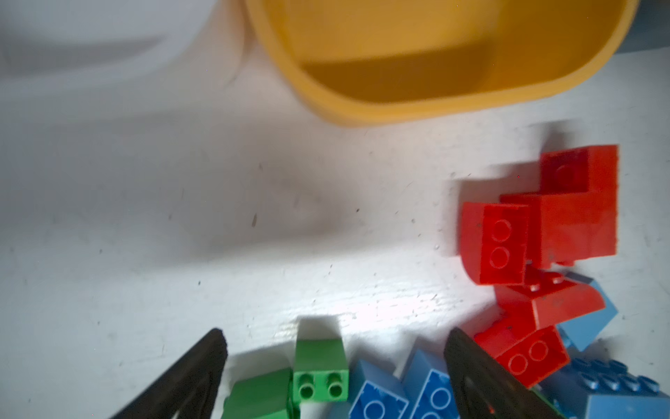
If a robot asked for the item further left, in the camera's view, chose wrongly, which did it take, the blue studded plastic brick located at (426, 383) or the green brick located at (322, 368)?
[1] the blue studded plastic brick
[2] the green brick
[1]
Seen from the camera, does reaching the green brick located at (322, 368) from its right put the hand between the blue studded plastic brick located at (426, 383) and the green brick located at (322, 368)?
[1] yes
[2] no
[1]
